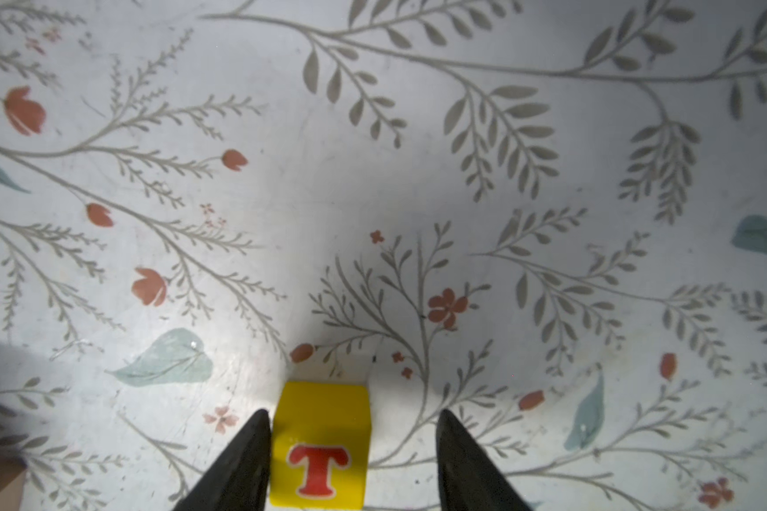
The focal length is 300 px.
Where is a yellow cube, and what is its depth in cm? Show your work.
Pixel: (321, 420)
Opposite edges: (272, 443), (368, 448)
Apparent size = √((368 − 272)² + (448 − 443)²) = 96 px
Physical size ≈ 2.7 cm
Distance from the camera = focal length × physical size ÷ apparent size = 300 × 2.7 ÷ 96 = 8.4 cm
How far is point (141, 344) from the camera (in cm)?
9.9
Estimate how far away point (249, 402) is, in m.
0.105
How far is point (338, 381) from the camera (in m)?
0.104
